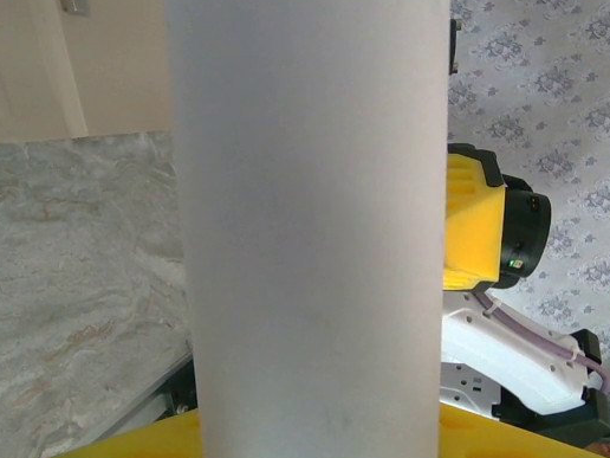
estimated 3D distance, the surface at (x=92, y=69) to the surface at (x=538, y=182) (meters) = 0.605
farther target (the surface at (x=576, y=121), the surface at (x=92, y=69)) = surface at (x=576, y=121)
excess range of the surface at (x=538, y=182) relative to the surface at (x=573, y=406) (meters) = 0.302
